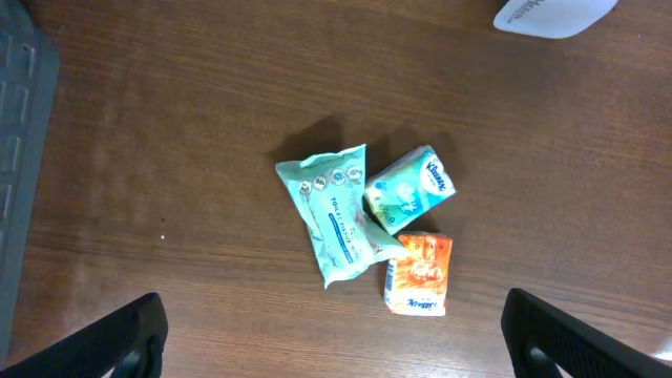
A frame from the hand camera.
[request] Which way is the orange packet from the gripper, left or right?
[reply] Right
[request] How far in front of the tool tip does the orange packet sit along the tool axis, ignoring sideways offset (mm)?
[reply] 172 millimeters
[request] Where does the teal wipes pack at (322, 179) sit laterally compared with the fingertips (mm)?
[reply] Left: 12 millimeters
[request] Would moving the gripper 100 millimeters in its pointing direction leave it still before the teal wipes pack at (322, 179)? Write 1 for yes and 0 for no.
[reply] 1
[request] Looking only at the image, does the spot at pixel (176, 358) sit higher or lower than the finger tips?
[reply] Lower
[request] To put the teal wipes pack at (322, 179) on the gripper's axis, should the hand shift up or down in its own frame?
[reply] Down
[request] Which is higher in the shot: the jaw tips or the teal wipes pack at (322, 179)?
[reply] The teal wipes pack at (322, 179)
